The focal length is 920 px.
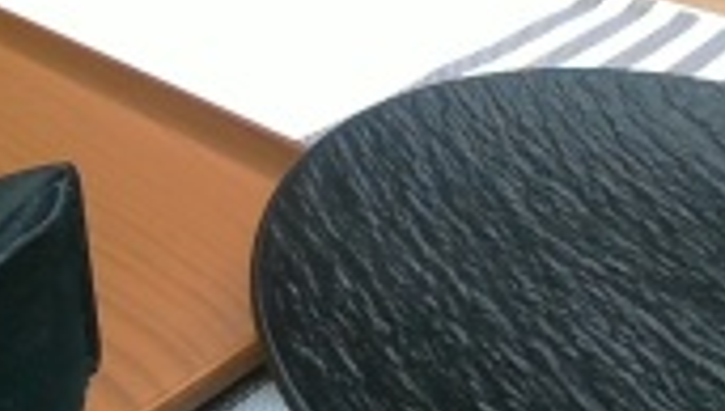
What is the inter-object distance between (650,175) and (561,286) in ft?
0.20

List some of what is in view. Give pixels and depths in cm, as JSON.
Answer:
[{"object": "plate", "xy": [663, 311], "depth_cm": 22.3}]

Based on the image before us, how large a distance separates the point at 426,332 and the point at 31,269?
5.41 inches

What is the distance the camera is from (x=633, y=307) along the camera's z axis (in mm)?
223

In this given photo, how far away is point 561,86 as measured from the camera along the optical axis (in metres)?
0.29

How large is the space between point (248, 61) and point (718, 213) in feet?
0.67

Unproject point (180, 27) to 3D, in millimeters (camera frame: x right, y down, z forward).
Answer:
(-79, -79, 410)

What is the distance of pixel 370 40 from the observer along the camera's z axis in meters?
0.40

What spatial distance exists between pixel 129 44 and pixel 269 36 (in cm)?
5.9

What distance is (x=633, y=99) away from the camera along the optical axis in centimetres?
29.2

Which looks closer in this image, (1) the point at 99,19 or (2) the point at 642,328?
(2) the point at 642,328

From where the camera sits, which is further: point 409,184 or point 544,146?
point 544,146

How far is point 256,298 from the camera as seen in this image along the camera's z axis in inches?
7.95

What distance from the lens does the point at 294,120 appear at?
0.33 m

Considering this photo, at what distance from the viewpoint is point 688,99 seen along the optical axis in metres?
0.29

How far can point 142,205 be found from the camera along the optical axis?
284 mm

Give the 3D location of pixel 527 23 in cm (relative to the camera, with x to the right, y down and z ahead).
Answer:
(7.6, -8.4, 41.3)

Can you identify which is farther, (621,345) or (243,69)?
(243,69)
